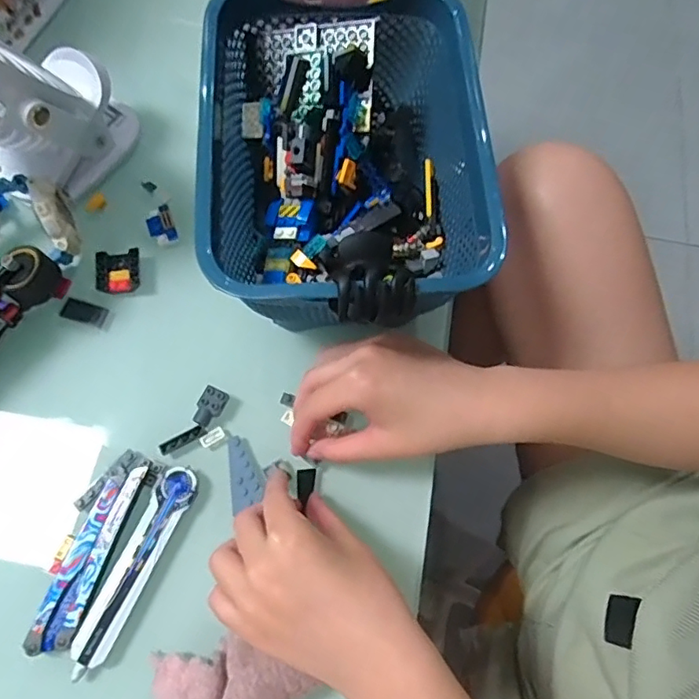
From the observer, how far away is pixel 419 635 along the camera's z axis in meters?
0.27

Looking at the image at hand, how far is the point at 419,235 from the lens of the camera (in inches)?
15.38

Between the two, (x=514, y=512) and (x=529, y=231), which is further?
(x=514, y=512)

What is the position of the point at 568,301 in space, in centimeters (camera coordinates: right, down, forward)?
(16.5, -3.6, 41.4)

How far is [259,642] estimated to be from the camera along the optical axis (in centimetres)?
27.7

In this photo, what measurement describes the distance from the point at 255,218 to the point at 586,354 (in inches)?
10.58

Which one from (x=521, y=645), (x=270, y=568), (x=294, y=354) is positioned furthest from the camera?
(x=521, y=645)

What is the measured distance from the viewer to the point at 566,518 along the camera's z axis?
47.7 centimetres

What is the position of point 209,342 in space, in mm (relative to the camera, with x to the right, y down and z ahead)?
(-104, -5, 408)

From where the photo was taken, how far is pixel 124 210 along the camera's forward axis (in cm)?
44.6

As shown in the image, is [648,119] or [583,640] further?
[648,119]

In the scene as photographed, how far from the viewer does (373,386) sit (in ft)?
1.01

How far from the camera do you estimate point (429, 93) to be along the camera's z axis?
422 millimetres

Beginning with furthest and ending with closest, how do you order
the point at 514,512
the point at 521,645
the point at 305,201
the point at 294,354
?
the point at 514,512 → the point at 521,645 → the point at 294,354 → the point at 305,201

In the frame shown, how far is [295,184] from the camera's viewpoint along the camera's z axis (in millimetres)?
356

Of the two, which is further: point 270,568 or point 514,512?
point 514,512

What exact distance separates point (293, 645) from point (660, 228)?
179.0cm

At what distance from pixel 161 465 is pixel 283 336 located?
0.402ft

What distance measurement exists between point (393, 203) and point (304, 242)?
7.2 cm

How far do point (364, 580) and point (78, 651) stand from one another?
0.583ft

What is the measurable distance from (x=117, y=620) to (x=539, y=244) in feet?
1.25

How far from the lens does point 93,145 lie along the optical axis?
0.42m

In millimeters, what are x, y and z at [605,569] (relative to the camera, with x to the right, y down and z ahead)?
(185, 159, 397)
